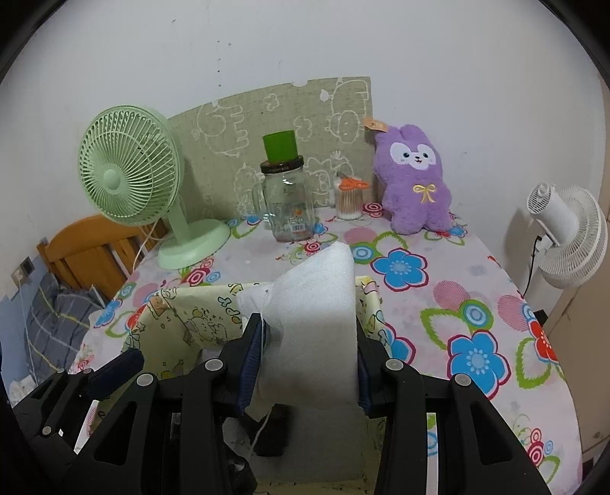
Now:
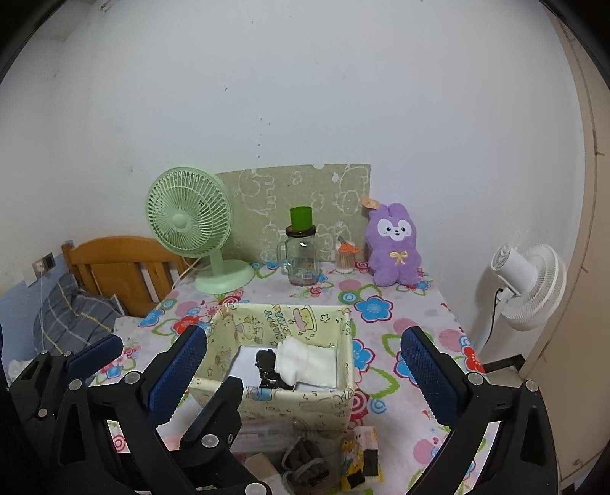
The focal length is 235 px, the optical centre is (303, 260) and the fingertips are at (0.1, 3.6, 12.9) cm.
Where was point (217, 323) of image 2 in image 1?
[146, 328]
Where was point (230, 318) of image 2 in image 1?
[171, 313]
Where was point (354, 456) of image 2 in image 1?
out of view
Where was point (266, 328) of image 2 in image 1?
[229, 325]
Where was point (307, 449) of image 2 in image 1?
out of view
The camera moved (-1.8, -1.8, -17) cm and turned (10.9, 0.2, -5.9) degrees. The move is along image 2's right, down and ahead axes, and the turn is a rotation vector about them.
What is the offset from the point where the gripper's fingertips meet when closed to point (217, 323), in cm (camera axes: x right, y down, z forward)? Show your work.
Same point in image 1: (146, 328)
Lens distortion: too large to triangulate
Depth by eye ≈ 32.3 cm
Right of the camera ≈ -12.6 cm
Down from the camera ≈ 9.3 cm
From the fingertips = (right, down, depth) − fingertips = (-12.6, 9.3, 32.3) − (0.1, 3.6, 12.9) = (-12.7, 5.7, 19.4) cm
Between the fingers? no
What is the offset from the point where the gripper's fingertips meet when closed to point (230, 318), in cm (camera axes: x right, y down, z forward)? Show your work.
Same point in image 1: (171, 313)
Lens distortion: too large to triangulate
Depth by eye ≈ 35.4 cm
Right of the camera ≈ -11.6 cm
Down from the camera ≈ 9.1 cm
From the fingertips = (right, down, depth) − fingertips = (-11.6, 9.1, 35.4) − (0.1, 3.6, 12.9) = (-11.7, 5.5, 22.5) cm
Between the fingers? no
